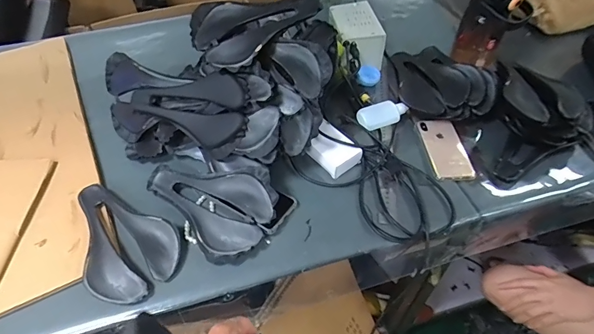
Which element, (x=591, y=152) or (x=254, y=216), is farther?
(x=591, y=152)

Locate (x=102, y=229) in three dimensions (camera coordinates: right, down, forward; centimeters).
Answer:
(-30.2, 9.7, 58.2)

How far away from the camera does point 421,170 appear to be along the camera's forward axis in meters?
0.663

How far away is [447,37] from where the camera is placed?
2.624ft

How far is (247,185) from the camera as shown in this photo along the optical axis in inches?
23.39

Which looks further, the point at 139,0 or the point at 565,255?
the point at 139,0

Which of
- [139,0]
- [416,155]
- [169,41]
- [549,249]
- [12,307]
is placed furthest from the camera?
[139,0]

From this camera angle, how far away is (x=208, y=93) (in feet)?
2.070

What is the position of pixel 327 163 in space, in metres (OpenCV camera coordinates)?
(0.055, -0.006, 0.663)

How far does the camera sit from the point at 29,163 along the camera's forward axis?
67.3cm

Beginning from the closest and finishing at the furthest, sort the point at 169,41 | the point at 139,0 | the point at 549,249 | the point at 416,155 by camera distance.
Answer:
the point at 416,155 < the point at 169,41 < the point at 549,249 < the point at 139,0

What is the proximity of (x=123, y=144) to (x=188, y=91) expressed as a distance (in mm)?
185

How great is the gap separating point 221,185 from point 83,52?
674 millimetres

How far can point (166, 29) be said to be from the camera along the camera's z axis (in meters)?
1.023

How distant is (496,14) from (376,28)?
0.729ft

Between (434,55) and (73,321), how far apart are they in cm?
84.4

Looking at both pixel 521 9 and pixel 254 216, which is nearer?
pixel 254 216

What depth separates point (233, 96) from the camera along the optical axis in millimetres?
602

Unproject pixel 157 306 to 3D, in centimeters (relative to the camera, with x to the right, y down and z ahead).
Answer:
(-19.5, 19.5, 52.4)

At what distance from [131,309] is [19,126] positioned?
1.615ft

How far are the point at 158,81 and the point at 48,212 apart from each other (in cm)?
28.4

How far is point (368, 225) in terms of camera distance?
0.598 meters

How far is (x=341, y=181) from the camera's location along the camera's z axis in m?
0.657
